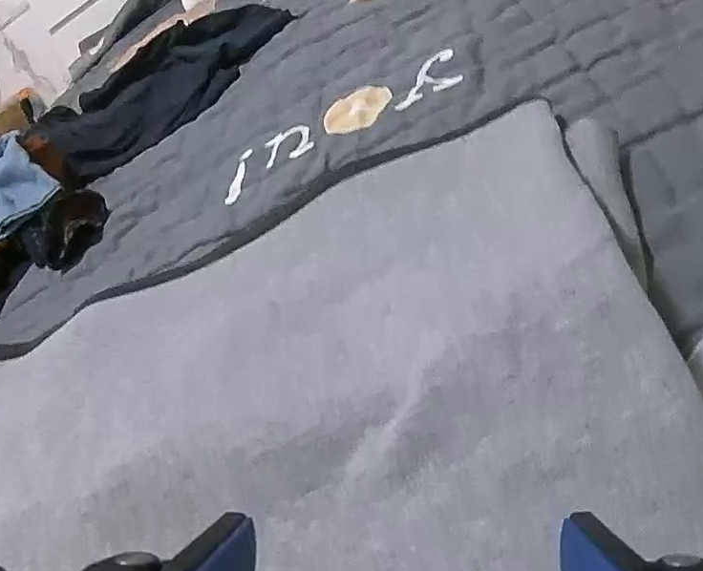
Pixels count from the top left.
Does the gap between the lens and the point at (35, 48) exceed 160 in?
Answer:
nope
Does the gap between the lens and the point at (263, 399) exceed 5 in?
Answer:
yep
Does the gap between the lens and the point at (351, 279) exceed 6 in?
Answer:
yep
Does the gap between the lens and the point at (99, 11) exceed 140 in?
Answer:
nope
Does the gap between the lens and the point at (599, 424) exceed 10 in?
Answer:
nope
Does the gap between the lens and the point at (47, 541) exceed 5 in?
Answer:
yep
